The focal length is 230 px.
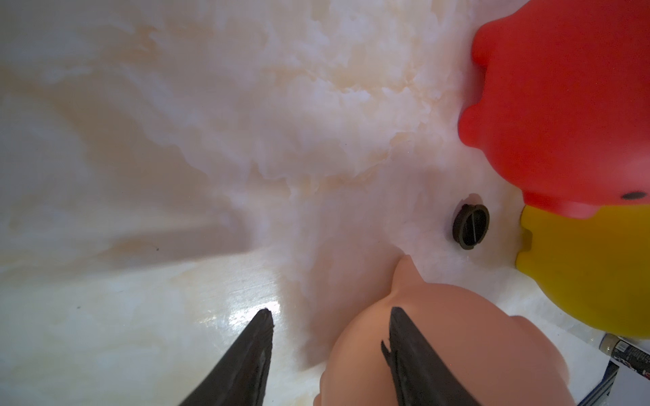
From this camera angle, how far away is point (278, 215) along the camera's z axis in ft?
0.381

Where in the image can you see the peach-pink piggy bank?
(474, 351)

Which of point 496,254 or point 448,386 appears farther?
point 496,254

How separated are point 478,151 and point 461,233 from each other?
0.059 m

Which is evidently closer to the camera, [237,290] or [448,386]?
[448,386]

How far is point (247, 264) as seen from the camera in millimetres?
115

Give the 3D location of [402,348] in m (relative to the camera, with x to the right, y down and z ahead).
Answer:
(0.026, 0.050, 0.078)

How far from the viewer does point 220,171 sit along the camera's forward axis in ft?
0.330

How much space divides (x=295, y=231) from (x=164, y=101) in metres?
0.078

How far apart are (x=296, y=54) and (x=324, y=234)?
8.6cm

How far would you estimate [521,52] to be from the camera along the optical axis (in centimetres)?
11.9

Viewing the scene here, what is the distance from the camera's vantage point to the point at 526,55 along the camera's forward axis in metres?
0.117

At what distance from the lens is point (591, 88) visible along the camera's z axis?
96 millimetres

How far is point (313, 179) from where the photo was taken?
120 mm

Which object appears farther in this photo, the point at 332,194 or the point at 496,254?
the point at 496,254

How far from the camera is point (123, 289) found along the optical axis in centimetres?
9.5

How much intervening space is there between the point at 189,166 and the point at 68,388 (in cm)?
10.0

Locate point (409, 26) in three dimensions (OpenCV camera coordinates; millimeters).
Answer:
(45, -86, 124)
